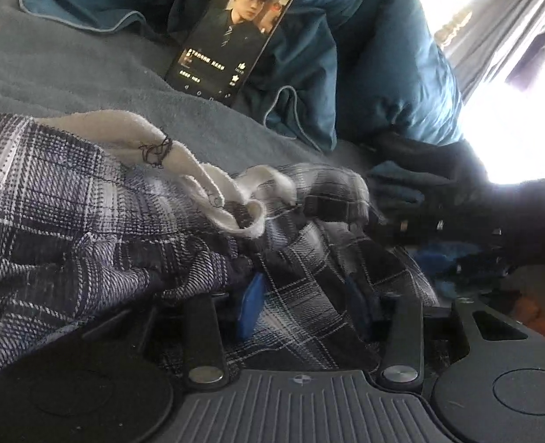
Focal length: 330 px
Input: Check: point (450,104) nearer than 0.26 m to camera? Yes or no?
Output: no
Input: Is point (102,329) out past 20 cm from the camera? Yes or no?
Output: no
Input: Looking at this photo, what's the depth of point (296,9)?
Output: Somewhere near 34.7 cm.
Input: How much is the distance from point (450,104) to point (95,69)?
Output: They're about 67.4 cm apart.
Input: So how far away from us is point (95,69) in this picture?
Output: 19.7 cm, roughly.
